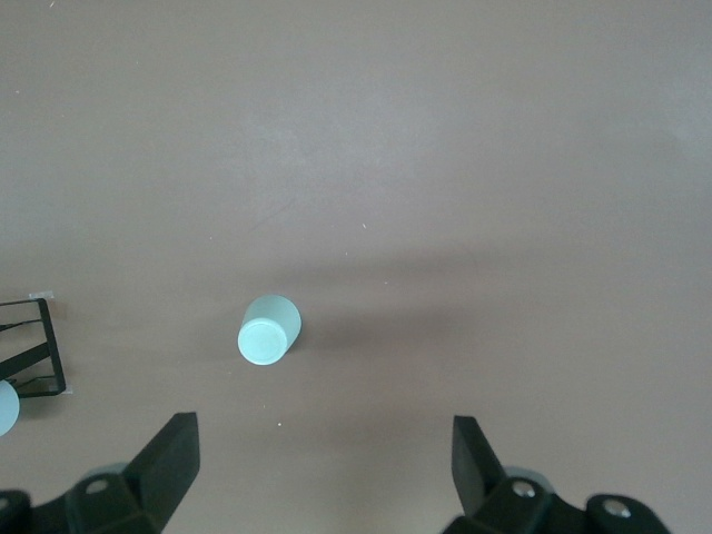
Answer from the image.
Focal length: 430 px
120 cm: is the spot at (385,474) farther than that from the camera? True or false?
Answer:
false
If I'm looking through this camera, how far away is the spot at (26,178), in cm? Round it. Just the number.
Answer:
54
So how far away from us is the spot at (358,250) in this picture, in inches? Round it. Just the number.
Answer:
22
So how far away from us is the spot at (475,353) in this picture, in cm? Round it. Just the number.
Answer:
59
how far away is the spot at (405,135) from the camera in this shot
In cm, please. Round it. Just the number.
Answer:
54
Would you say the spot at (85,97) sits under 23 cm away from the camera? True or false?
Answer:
false
